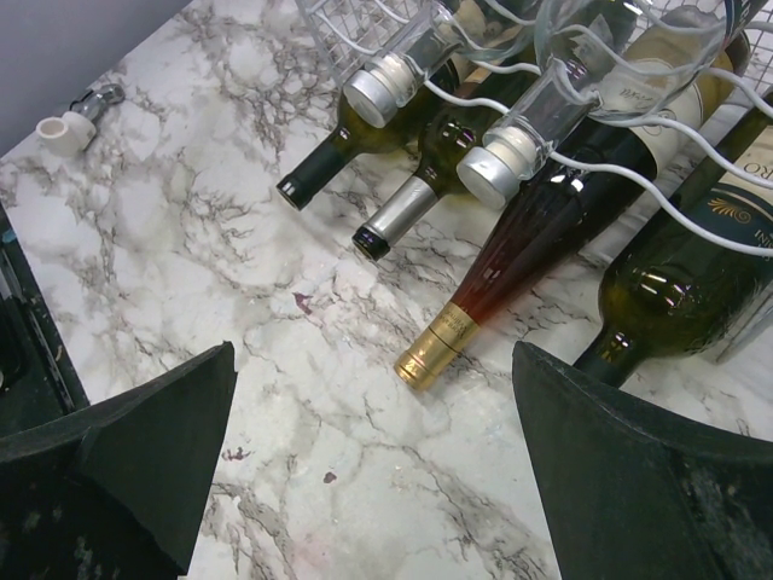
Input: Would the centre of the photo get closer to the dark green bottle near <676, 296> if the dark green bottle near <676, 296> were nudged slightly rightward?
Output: no
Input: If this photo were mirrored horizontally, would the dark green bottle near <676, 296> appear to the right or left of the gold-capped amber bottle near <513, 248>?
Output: left
